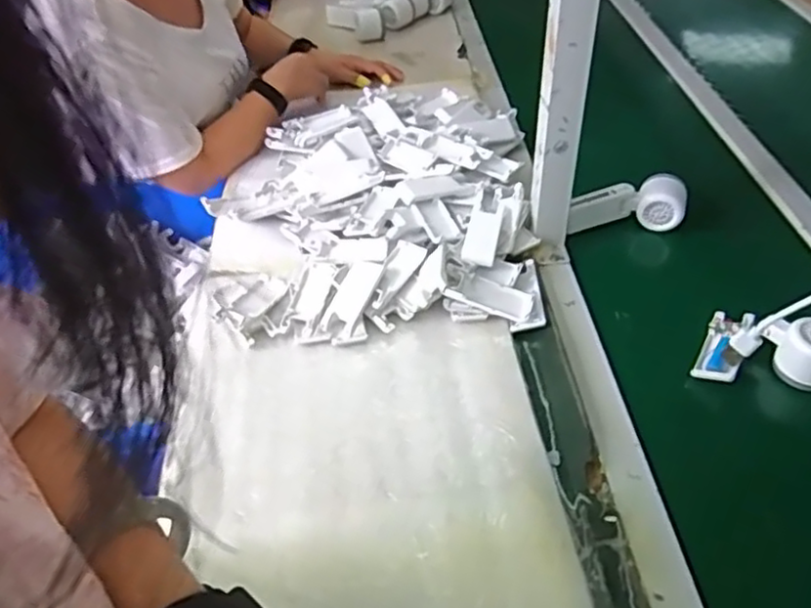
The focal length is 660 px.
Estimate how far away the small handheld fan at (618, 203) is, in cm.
88.0
